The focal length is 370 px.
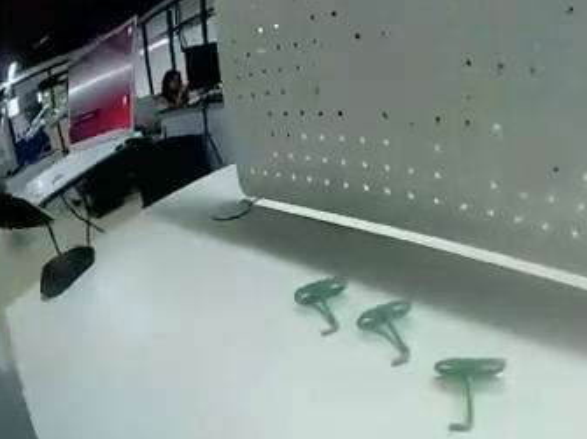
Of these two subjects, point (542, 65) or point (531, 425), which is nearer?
point (531, 425)

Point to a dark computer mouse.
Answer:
(67,271)

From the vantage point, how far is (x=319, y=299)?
0.295m

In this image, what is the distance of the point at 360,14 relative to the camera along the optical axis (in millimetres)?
297

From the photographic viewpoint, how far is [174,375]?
0.842ft

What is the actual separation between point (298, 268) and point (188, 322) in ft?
0.380

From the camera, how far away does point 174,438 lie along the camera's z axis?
0.669ft

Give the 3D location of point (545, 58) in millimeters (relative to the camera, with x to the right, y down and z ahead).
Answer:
(166, -127, 204)

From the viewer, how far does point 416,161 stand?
1.046 ft

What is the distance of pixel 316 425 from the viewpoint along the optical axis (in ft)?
0.634

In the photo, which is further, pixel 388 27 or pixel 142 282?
pixel 142 282

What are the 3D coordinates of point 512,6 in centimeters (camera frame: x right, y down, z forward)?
(14.1, -16.7, 20.5)

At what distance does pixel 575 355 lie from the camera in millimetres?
183

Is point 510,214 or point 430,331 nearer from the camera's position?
point 430,331

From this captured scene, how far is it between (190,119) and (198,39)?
3273 mm

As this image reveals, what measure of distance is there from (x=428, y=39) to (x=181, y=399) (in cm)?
32.9

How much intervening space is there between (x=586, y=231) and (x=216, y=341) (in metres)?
0.310

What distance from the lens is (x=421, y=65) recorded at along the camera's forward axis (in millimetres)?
278
